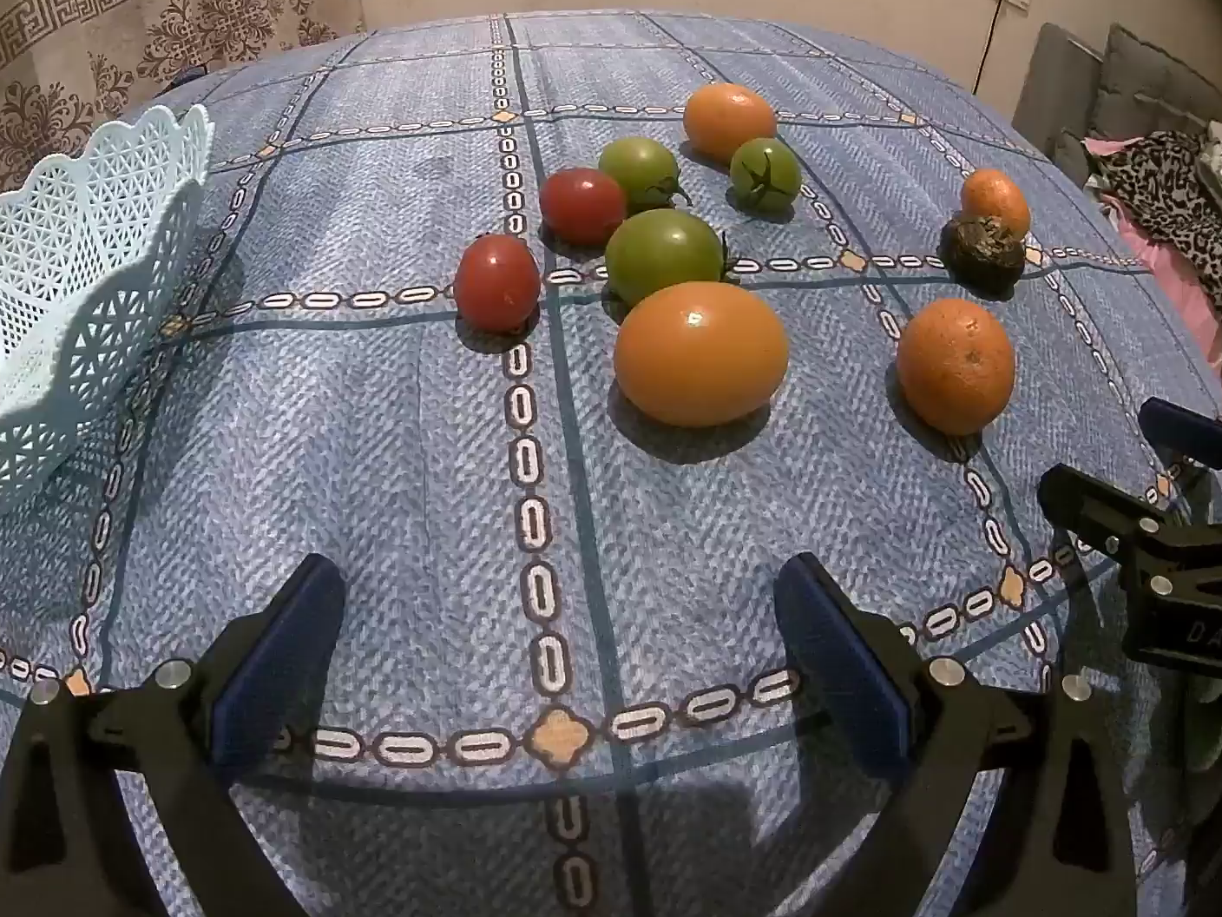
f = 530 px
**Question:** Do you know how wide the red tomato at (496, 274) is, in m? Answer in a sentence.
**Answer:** A gripper closing on the red tomato at (496, 274) needs an opening of about 0.024 m.

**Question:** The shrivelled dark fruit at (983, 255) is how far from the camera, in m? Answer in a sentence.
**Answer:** The shrivelled dark fruit at (983, 255) appears at a camera distance of 0.157 m.

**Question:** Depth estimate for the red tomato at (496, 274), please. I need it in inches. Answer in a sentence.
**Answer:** Measured from the camera, the red tomato at (496, 274) is 5.5 in away.

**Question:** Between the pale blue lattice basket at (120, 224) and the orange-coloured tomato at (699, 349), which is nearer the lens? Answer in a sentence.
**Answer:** Checking the orange-coloured tomato at (699, 349) against the pale blue lattice basket at (120, 224), the one with less depth is the orange-coloured tomato.

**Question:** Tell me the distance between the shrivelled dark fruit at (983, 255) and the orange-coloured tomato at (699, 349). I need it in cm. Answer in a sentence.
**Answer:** The 3D distance between the shrivelled dark fruit at (983, 255) and the orange-coloured tomato at (699, 349) comes to 15.7 cm.

